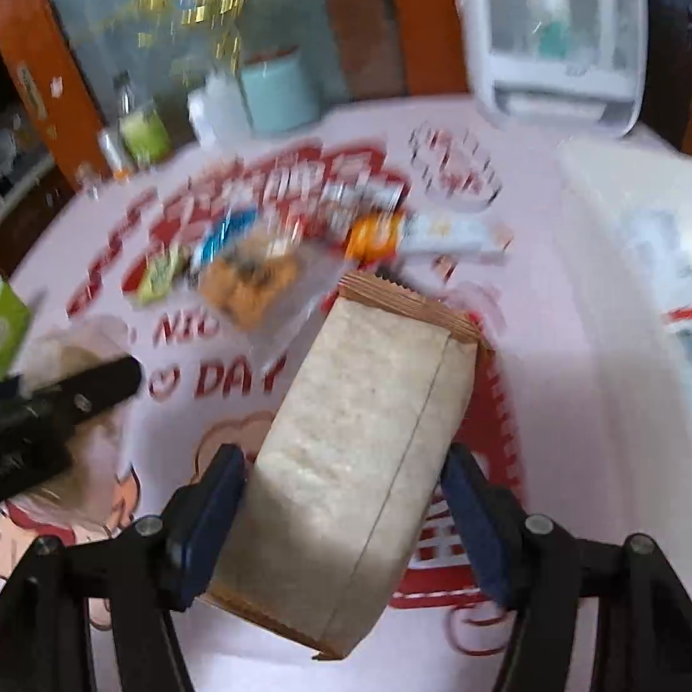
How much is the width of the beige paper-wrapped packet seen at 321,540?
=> About 5cm across.
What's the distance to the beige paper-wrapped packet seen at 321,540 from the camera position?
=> 10cm or so.
